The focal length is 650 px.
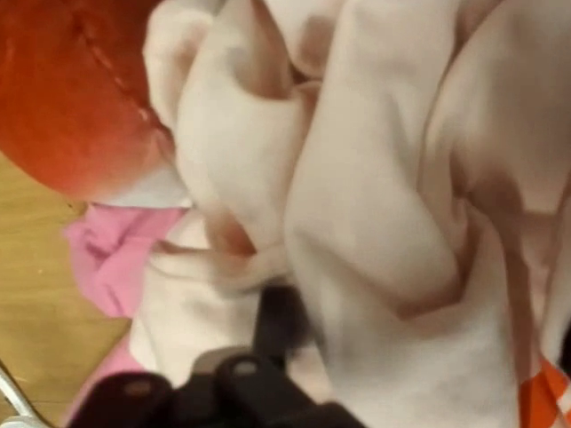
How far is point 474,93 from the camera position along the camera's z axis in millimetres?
143

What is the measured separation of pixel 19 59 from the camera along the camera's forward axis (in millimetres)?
154

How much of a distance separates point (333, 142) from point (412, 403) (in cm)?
5.9

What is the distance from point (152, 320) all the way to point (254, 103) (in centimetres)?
5.9

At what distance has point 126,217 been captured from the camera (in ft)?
0.781

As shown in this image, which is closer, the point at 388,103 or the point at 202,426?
the point at 202,426

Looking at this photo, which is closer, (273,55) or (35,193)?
(273,55)

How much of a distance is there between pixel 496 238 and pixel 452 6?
0.184 feet

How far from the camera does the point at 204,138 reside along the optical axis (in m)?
0.140

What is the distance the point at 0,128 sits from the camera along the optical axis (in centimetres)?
16.7

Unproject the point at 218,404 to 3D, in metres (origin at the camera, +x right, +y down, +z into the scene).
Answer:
(-0.012, 0.034, 0.116)

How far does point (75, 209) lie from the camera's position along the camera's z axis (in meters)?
0.276

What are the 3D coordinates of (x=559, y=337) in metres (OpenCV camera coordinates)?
(0.065, 0.029, 0.151)

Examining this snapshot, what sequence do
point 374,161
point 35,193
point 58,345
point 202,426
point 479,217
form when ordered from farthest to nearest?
point 58,345
point 35,193
point 479,217
point 374,161
point 202,426

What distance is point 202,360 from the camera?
0.438 ft

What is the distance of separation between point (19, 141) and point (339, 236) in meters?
0.087

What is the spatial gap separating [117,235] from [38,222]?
6.5 centimetres

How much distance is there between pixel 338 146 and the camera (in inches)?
5.19

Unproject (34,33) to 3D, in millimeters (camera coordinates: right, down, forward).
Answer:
(-57, -41, 152)

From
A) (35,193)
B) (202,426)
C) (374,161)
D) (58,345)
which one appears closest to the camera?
(202,426)

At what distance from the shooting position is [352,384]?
0.139m

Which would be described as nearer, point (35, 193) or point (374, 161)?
point (374, 161)
